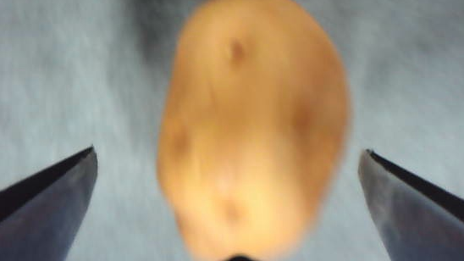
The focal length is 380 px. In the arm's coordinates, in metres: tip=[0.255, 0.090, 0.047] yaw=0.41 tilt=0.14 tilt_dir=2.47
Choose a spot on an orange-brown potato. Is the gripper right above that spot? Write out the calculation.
Orange-brown potato: pixel (256, 118)
Going straight down, the gripper lands at: (235, 157)
Offset right in the image ≈ 0.007 m
Offset up in the image ≈ 0.020 m
Image right, in the arm's axes = (cos(yaw), sin(yaw)) = (cos(0.41), sin(0.41)) = (0.917, 0.399)
Image up, in the arm's axes = (-sin(yaw), cos(yaw)) = (-0.399, 0.917)
Move = offset right × image right + offset up × image up = 0.007 × (0.917, 0.399) + 0.020 × (-0.399, 0.917) = (-0.002, 0.021) m
Goal = tip + move = (0.255, 0.090) + (-0.002, 0.021) = (0.253, 0.111) m
Length of the move = √((-0.002)² + 0.021²) = 0.021 m
Lined up (within 0.02 m)? 0.021 ≥ 0.02, so no
